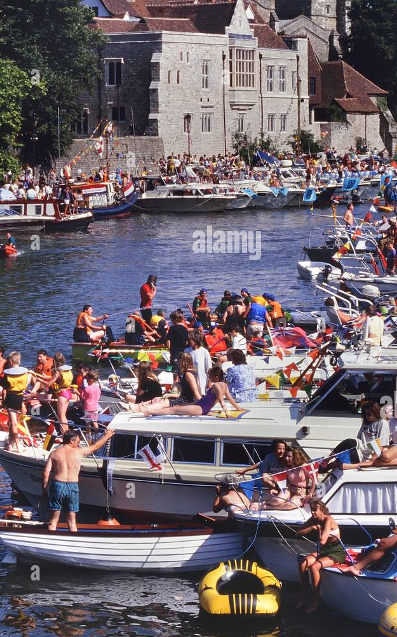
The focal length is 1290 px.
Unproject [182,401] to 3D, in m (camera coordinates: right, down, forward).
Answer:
(-0.23, 1.19, 18.59)

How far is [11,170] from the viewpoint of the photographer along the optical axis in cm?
6275

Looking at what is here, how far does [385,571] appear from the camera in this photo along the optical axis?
47.7ft

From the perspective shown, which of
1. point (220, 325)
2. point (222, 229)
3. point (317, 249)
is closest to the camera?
point (220, 325)

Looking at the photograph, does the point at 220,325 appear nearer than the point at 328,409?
No

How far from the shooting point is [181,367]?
19.1 m

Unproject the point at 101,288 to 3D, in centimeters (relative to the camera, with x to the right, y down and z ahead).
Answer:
(-319, -98, 4251)

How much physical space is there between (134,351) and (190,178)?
48.6 metres

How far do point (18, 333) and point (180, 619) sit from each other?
19.3 meters

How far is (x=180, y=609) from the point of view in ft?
52.2

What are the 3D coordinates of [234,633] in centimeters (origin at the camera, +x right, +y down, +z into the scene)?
(43, 370, 1528)

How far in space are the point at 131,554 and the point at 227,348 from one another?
919 cm

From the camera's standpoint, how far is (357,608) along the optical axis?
49.1 feet

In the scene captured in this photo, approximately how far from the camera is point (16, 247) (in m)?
54.1

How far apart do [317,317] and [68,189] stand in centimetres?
3604

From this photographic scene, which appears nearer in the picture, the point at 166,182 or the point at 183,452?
the point at 183,452

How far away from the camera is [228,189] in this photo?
72.3 m

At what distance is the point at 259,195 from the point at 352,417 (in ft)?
191

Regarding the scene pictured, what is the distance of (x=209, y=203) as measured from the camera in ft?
234

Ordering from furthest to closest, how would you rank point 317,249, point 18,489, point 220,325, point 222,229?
point 222,229
point 317,249
point 220,325
point 18,489

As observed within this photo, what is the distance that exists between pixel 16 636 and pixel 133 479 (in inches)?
113

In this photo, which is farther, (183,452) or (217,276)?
(217,276)

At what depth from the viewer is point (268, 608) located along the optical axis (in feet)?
50.3
